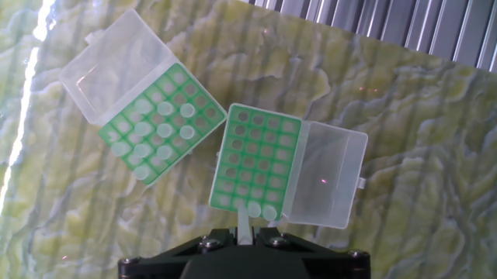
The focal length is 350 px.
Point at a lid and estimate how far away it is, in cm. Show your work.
Pixel: (324, 181)
Endpoints: (316, 224), (338, 128)
Size in the image = √((338 - 316)² + (224 - 128)²) = 98 px
Real size ≈ 14.0 cm
Depth = focal length × real size / size in the image = 350 × 14.0 / 98 = 50.0 cm
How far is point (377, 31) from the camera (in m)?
0.540
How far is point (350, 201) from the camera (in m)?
0.456
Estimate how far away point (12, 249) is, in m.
0.536
